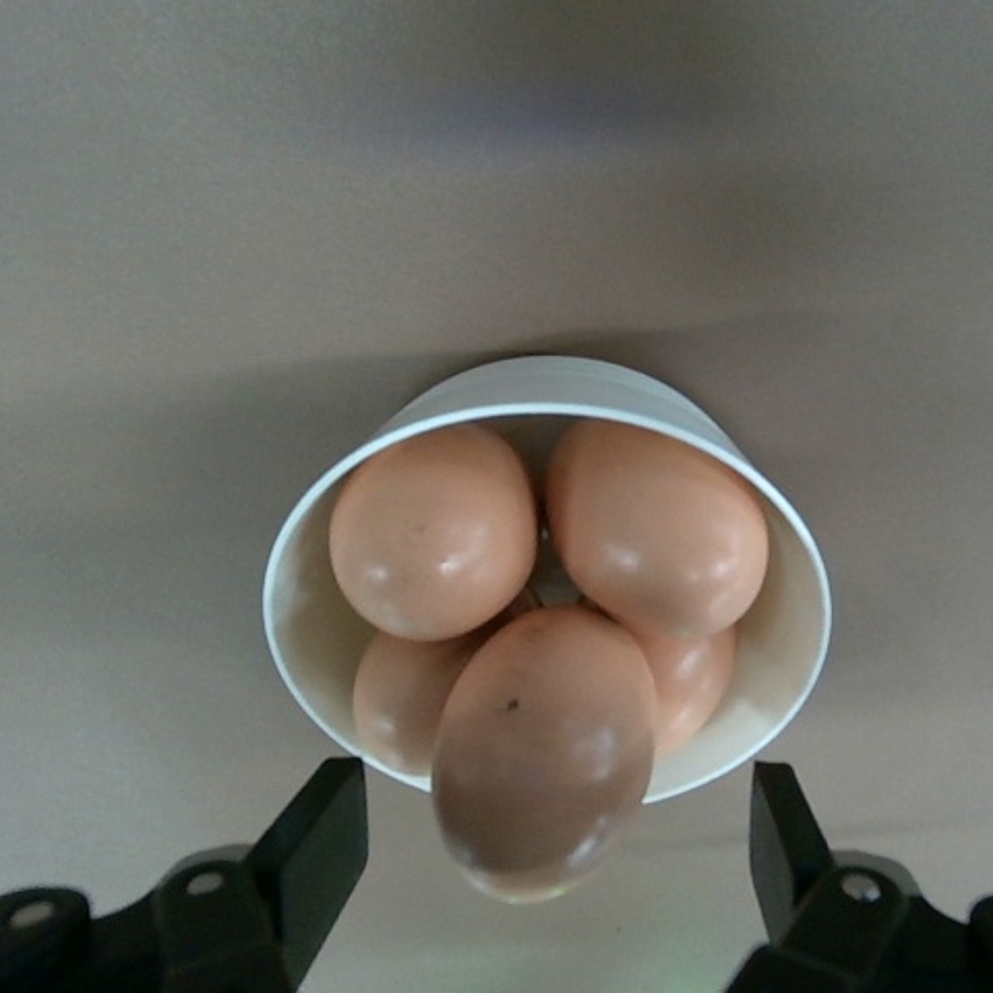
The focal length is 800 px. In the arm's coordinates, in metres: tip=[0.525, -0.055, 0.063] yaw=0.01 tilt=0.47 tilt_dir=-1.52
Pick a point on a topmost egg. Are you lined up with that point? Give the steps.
Topmost egg: at (543, 747)
Going straight down, the gripper lands at: (564, 791)
Gap right in the picture ≈ -0.003 m
Gap up in the picture ≈ 0.025 m
Picture right, in the arm's axes = (cos(yaw), sin(yaw)) = (cos(0.01), sin(0.01)) = (1.000, 0.010)
Picture up, in the arm's axes = (-sin(yaw), cos(yaw)) = (-0.010, 1.000)
Move = gap right · picture right + gap up · picture up = -0.003 · (1.000, 0.010) + 0.025 · (-0.010, 1.000) = (-0.003, 0.025) m
Target = tip + move = (0.525, -0.055) + (-0.003, 0.025) = (0.522, -0.030) m
Distance to move = √((-0.003)² + 0.025²) = 0.025 m
Lined up (within 0.02 m)? 0.025 ≥ 0.02, so no
